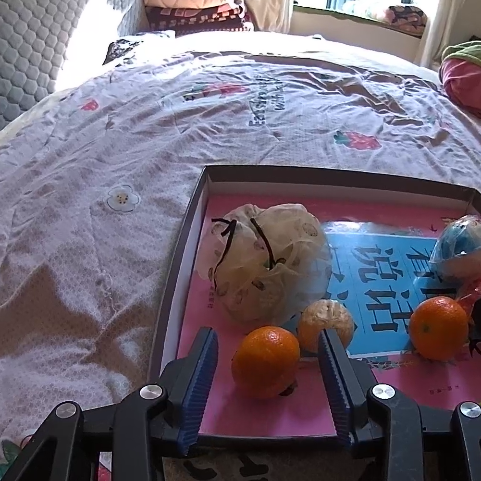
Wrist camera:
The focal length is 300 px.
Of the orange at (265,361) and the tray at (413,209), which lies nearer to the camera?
The closer one is the orange.
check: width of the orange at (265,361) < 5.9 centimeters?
yes
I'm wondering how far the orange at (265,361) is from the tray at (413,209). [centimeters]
Around 24 centimeters, point to point.
